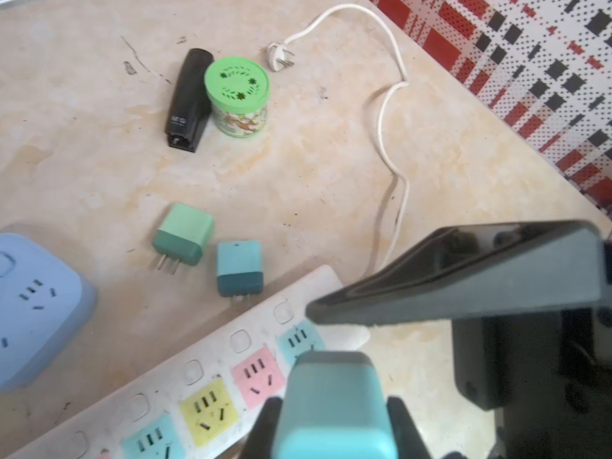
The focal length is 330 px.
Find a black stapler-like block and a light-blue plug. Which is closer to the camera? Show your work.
Black stapler-like block: pixel (188, 100), depth ≈ 34.7 cm
Light-blue plug: pixel (334, 429), depth ≈ 6.9 cm
Depths: 6.9 < 34.7
Closer to the camera: light-blue plug
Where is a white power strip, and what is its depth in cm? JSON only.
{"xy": [101, 429], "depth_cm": 23.6}
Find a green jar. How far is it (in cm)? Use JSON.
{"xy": [237, 94], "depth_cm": 35.2}
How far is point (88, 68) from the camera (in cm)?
38.4
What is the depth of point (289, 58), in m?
0.451
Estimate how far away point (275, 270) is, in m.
0.339
